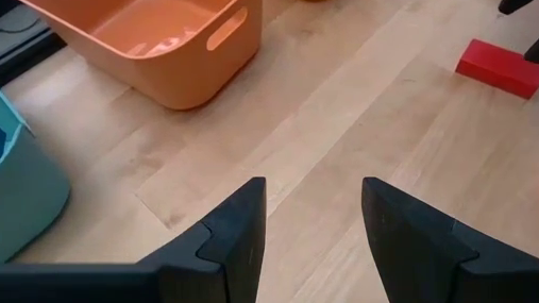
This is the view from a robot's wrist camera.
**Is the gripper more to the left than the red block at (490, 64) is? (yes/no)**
Yes

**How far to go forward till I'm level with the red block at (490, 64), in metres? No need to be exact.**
0.18 m

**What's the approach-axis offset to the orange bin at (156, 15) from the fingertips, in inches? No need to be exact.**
12 in

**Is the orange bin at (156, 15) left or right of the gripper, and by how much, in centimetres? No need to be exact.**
Left by 15 cm

